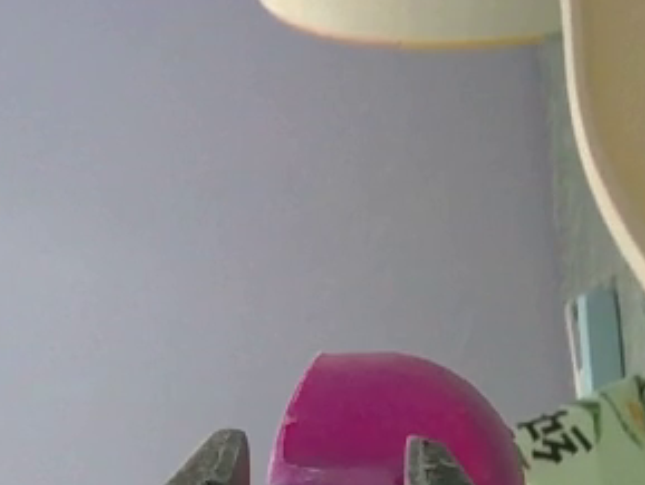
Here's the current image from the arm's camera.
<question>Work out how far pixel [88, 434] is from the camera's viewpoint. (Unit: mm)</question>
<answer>943 millimeters or so.</answer>
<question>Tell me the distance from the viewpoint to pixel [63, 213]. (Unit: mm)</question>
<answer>973 millimeters, roughly.</answer>
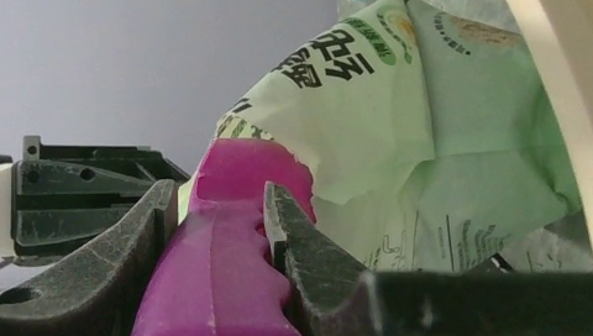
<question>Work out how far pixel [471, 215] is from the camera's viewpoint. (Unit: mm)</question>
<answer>282 millimeters or so.</answer>
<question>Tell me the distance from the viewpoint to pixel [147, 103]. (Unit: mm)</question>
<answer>798 millimeters, roughly.</answer>
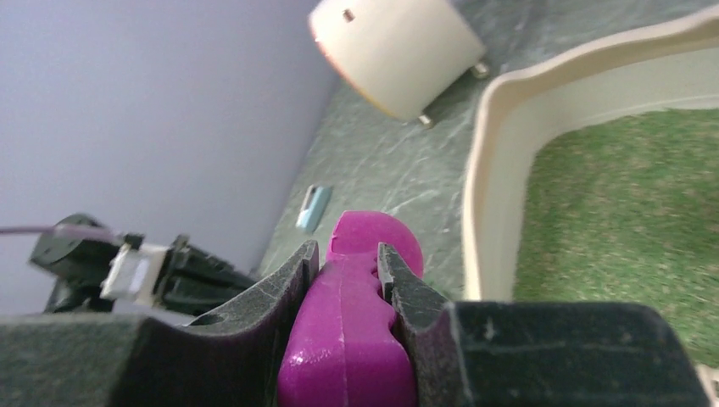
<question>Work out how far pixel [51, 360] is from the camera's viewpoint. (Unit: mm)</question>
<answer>31 millimeters or so.</answer>
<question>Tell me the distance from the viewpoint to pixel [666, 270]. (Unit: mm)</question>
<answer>346 millimeters, roughly.</answer>
